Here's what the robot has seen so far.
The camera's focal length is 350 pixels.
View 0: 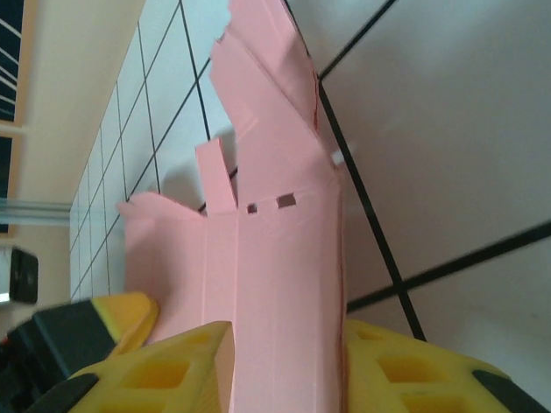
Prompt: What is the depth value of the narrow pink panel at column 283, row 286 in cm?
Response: 16.4

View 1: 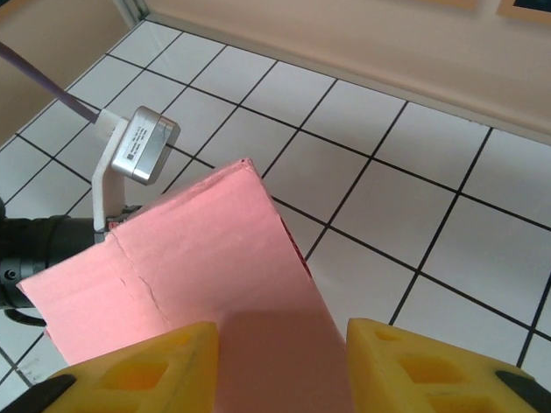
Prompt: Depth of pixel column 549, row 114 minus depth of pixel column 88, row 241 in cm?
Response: 17.3

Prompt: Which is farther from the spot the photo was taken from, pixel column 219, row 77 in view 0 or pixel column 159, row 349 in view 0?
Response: pixel column 219, row 77 in view 0

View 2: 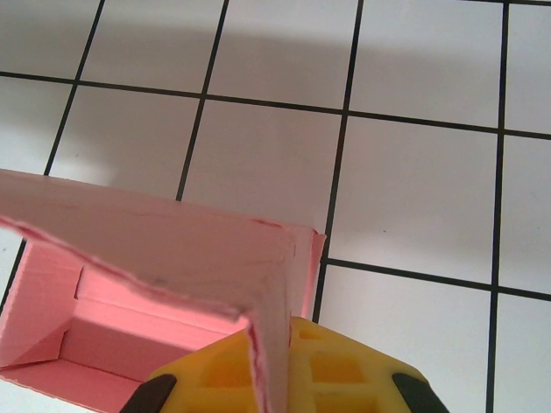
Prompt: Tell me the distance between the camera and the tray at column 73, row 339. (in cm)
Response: 21.2

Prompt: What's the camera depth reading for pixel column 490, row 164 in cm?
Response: 21.8

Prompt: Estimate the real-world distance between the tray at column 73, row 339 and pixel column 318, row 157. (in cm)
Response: 19.3

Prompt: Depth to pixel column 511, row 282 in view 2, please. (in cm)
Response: 20.0

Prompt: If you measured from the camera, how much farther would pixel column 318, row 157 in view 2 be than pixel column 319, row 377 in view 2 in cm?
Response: 15.4

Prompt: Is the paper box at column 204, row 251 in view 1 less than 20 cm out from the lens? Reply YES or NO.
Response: YES

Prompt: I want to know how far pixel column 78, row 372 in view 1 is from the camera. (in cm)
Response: 6.5

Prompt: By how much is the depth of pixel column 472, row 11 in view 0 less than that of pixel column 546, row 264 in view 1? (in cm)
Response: 20.3

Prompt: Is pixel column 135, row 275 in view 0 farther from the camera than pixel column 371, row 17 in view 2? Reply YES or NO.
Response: YES

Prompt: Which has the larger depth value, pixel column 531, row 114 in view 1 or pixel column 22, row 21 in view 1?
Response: pixel column 22, row 21 in view 1

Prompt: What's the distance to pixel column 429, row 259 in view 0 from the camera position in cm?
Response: 11.5

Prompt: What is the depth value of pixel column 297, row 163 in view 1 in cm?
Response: 41.7

